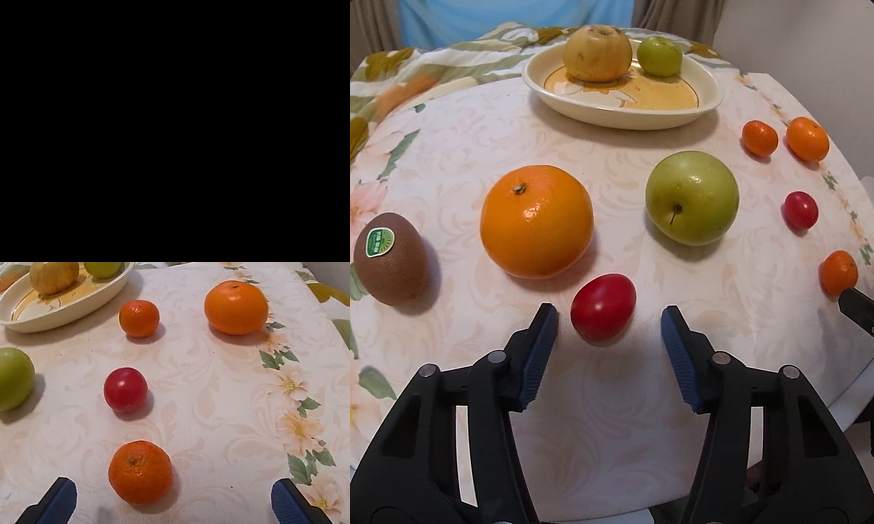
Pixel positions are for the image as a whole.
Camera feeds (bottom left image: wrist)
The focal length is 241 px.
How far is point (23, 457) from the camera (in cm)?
15.5
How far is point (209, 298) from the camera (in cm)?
19.7
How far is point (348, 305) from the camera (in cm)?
39.0
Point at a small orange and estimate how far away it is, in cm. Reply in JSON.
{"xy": [141, 472], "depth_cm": 11.8}
